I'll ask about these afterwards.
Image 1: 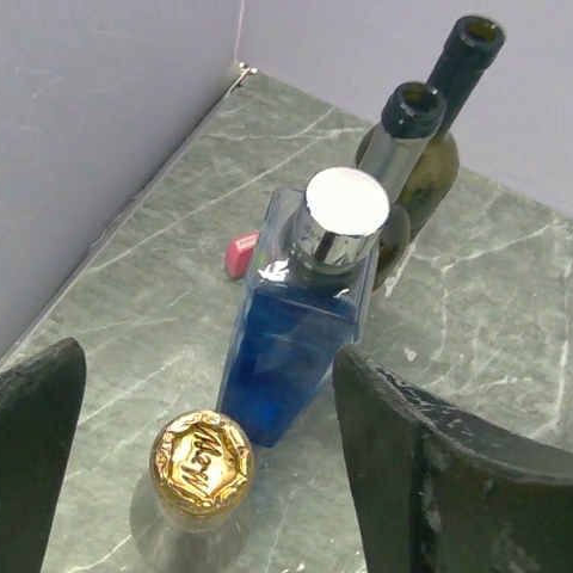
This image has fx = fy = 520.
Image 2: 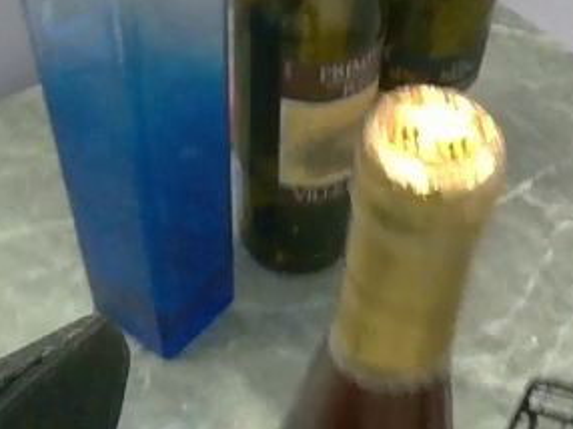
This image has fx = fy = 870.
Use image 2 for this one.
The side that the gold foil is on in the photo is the right.
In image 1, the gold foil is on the left.
